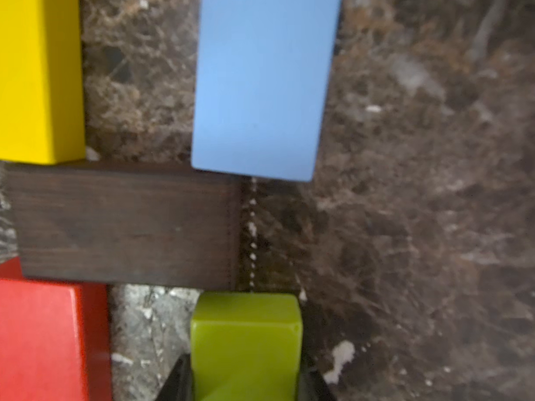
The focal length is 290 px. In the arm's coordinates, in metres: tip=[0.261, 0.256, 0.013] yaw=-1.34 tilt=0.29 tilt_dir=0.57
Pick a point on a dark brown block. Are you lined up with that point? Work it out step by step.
Dark brown block: at (126, 224)
Going straight down, the gripper lands at: (244, 371)
Gap right in the picture ≈ -0.029 m
Gap up in the picture ≈ 0.049 m
Picture right, in the arm's axes = (cos(yaw), sin(yaw)) = (cos(-1.34), sin(-1.34)) = (0.229, -0.973)
Picture up, in the arm's axes = (-sin(yaw), cos(yaw)) = (0.973, 0.229)
Move = gap right * picture right + gap up * picture up = -0.029 * (0.229, -0.973) + 0.049 * (0.973, 0.229) = (0.041, 0.039) m
New position = tip + move = (0.261, 0.256) + (0.041, 0.039) = (0.302, 0.295) m
Distance to move = sqrt(0.041^2 + 0.039^2) = 0.057 m
Lined up (within 0.02 m)? 0.057 >= 0.02, so no
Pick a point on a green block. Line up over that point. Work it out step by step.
Green block: at (246, 326)
Going straight down, the gripper lands at: (244, 371)
Gap right in the picture ≈ 0.003 m
Gap up in the picture ≈ 0.024 m
Picture right, in the arm's axes = (cos(yaw), sin(yaw)) = (cos(-1.34), sin(-1.34)) = (0.229, -0.973)
Picture up, in the arm's axes = (-sin(yaw), cos(yaw)) = (0.973, 0.229)
Move = gap right * picture right + gap up * picture up = 0.003 * (0.229, -0.973) + 0.024 * (0.973, 0.229) = (0.024, 0.003) m
New position = tip + move = (0.261, 0.256) + (0.024, 0.003) = (0.285, 0.259) m
Distance to move = sqrt(0.024^2 + 0.003^2) = 0.024 m
Lined up to begin with (within 0.02 m)? 0.024 >= 0.02, so no
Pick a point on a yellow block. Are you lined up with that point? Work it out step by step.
Yellow block: at (4, 45)
Going straight down, the gripper lands at: (244, 371)
Gap right in the picture ≈ -0.053 m
Gap up in the picture ≈ 0.089 m
Picture right, in the arm's axes = (cos(yaw), sin(yaw)) = (cos(-1.34), sin(-1.34)) = (0.229, -0.973)
Picture up, in the arm's axes = (-sin(yaw), cos(yaw)) = (0.973, 0.229)
Move = gap right * picture right + gap up * picture up = -0.053 * (0.229, -0.973) + 0.089 * (0.973, 0.229) = (0.074, 0.072) m
New position = tip + move = (0.261, 0.256) + (0.074, 0.072) = (0.335, 0.328) m
Distance to move = sqrt(0.074^2 + 0.072^2) = 0.103 m
Lined up (within 0.02 m)? 0.103 >= 0.02, so no
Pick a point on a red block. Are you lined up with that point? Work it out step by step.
Red block: at (47, 363)
Going straight down, the gripper lands at: (244, 371)
Gap right in the picture ≈ -0.057 m
Gap up in the picture ≈ 0.008 m
Picture right, in the arm's axes = (cos(yaw), sin(yaw)) = (cos(-1.34), sin(-1.34)) = (0.229, -0.973)
Picture up, in the arm's axes = (-sin(yaw), cos(yaw)) = (0.973, 0.229)
Move = gap right * picture right + gap up * picture up = -0.057 * (0.229, -0.973) + 0.008 * (0.973, 0.229) = (-0.005, 0.057) m
New position = tip + move = (0.261, 0.256) + (-0.005, 0.057) = (0.256, 0.313) m
Distance to move = sqrt((-0.005)^2 + 0.057^2) = 0.057 m
Lined up (within 0.02 m)? 0.057 >= 0.02, so no
